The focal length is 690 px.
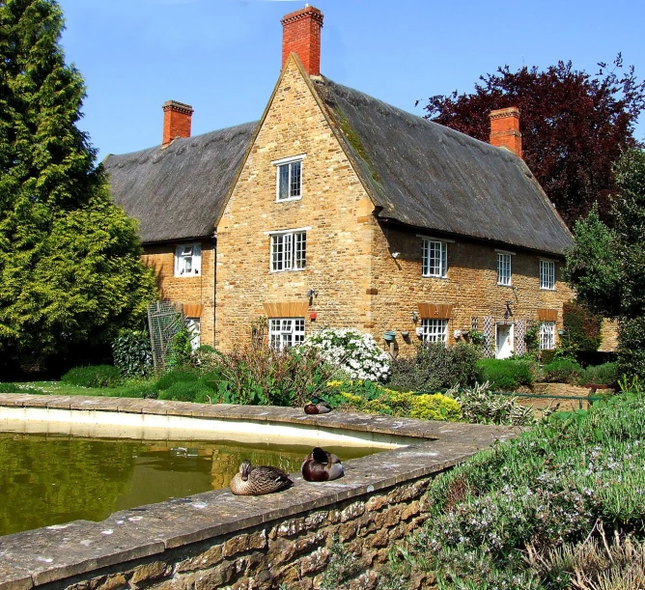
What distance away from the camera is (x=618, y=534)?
4164 millimetres

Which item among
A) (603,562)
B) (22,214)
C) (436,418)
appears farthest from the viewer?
(22,214)

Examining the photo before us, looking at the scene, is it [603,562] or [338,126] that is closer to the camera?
[603,562]

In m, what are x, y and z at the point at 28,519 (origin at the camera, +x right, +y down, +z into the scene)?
(-2.29, 1.75, 5.38)

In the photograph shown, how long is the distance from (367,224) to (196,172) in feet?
35.1

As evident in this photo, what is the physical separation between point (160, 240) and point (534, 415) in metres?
16.6

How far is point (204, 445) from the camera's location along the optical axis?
7816 millimetres

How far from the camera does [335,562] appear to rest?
4.51 m

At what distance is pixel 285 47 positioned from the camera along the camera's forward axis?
2117cm

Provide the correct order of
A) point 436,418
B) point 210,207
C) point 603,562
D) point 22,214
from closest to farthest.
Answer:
point 603,562 → point 436,418 → point 22,214 → point 210,207

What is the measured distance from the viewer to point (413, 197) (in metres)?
20.2

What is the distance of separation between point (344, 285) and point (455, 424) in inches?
461

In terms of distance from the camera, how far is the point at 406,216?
1902 cm

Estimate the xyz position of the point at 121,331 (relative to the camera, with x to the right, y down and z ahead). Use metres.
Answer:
(-5.93, 1.08, 20.39)

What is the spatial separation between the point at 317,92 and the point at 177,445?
14309 mm

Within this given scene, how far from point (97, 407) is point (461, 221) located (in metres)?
14.6

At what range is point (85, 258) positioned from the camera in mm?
19500

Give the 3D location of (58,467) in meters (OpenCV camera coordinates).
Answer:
(-2.70, 1.76, 7.07)

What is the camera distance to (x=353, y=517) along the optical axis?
15.9 ft

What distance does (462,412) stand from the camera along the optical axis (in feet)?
34.8

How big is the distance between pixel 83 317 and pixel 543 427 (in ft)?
52.4

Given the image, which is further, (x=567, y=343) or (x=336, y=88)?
(x=567, y=343)

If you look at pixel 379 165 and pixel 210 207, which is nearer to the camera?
pixel 379 165
